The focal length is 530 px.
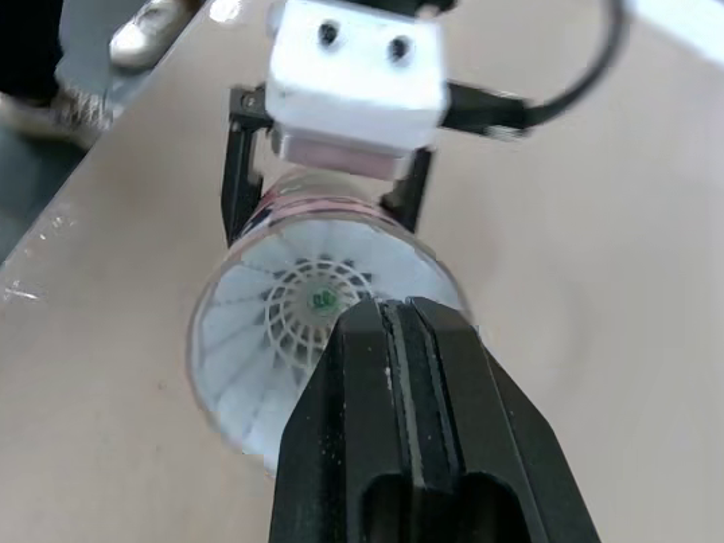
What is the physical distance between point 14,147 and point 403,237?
110.8cm

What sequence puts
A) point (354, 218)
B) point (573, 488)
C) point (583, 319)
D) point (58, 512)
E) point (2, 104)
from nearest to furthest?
point (573, 488), point (354, 218), point (58, 512), point (583, 319), point (2, 104)

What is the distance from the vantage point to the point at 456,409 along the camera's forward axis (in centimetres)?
6.4

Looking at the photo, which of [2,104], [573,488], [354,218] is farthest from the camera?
[2,104]

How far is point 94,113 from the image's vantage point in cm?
97.3

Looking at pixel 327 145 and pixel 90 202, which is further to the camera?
pixel 90 202

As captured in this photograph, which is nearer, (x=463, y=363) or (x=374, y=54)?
(x=463, y=363)

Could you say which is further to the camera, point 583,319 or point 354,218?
point 583,319

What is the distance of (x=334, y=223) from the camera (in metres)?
0.13

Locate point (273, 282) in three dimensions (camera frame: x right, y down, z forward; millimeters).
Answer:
(-23, 3, 135)

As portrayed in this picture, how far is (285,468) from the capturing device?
0.06m

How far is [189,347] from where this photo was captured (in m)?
0.14

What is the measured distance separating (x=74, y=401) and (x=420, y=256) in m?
0.17

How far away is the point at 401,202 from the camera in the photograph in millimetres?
198

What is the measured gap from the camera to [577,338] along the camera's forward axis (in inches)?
12.06

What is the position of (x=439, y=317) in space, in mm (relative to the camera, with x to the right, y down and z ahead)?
(12, 7, 80)

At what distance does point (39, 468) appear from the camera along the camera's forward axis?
20.6cm

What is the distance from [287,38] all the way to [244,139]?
64 millimetres

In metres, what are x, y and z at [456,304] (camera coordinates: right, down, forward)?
(0.025, 0.009, 0.138)

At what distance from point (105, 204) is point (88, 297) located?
0.05m

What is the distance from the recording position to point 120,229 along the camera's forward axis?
0.26 meters

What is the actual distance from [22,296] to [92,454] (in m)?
0.08
